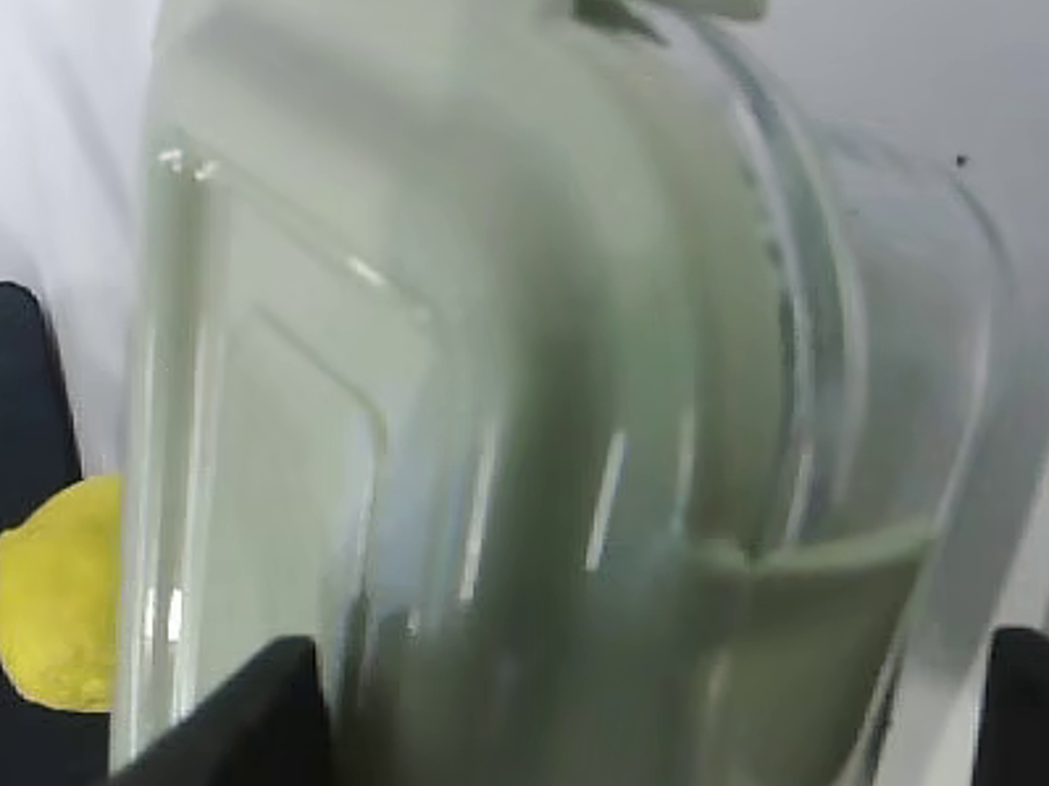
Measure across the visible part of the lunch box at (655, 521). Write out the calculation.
Real span ≈ 9.9 cm
Edges: (125, 485), (1012, 546)
Apparent span = √((1012 - 125)² + (546 - 485)²) = 889 px
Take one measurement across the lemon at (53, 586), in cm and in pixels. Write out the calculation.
Real span ≈ 4.7 cm
Edges: (53, 495), (53, 708)
Apparent span = 708 - 495 = 213 px
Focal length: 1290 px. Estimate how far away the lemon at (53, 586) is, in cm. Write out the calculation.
Distance from the camera = focal length × real span / apparent span = 1290 × 4.7 / 213 = 28.5 cm
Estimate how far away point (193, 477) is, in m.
0.140
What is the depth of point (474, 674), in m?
0.096
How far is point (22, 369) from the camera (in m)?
0.363
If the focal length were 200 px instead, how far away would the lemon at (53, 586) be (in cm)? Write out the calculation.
Distance from the camera = focal length × real span / apparent span = 200 × 4.7 / 213 = 4.4 cm
